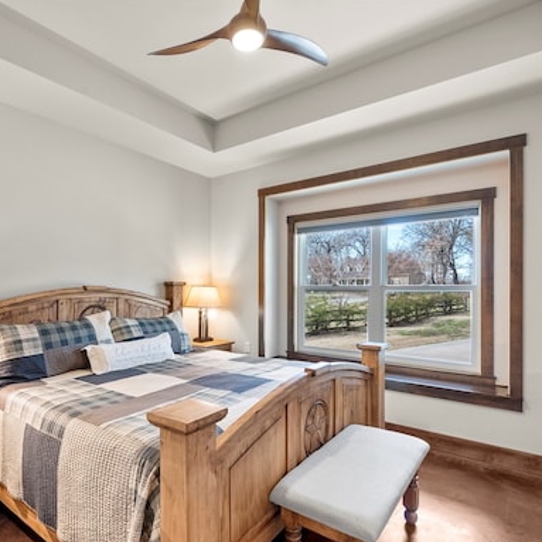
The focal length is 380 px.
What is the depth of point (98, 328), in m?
2.913
